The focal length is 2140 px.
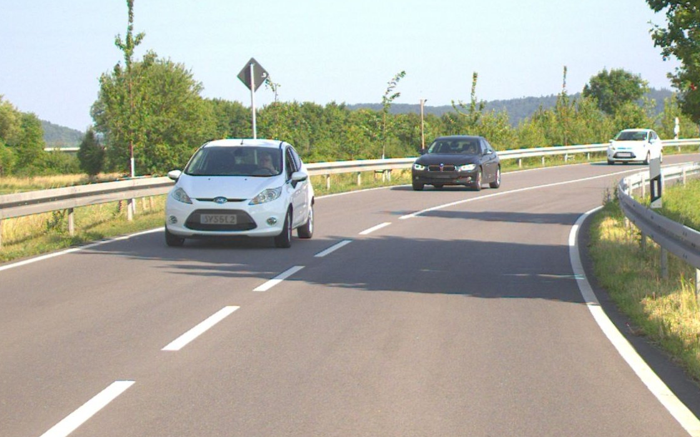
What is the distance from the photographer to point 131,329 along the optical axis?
17.0m

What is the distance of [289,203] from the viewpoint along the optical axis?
96.7 feet

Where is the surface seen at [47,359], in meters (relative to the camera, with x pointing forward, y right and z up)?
(14.78, -2.07, -0.96)

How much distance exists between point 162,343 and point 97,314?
105 inches

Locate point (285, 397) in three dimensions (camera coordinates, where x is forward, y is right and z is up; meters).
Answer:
(12.71, -0.38, -1.05)

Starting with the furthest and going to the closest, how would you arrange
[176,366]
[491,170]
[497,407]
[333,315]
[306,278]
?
[491,170] > [306,278] > [333,315] > [176,366] > [497,407]

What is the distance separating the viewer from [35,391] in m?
12.8

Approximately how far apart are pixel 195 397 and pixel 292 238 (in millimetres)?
18042

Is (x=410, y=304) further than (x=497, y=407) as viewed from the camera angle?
Yes

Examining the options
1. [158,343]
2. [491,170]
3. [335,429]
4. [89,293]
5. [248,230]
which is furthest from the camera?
[491,170]

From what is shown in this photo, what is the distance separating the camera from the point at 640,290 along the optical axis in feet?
68.6

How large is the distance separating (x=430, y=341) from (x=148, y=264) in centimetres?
930

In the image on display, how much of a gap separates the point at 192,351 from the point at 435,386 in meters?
2.67

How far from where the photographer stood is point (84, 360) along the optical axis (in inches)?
579

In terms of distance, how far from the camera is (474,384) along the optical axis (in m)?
13.5

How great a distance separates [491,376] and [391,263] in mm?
11684

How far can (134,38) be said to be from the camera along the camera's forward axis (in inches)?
1838

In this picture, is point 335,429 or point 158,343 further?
point 158,343

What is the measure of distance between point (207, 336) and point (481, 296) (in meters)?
4.73

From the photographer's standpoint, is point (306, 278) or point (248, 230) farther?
point (248, 230)

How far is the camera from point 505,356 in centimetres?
1510

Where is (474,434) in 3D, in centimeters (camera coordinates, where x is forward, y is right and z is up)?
(1112, 64, -111)

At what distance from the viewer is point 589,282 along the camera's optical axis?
899 inches
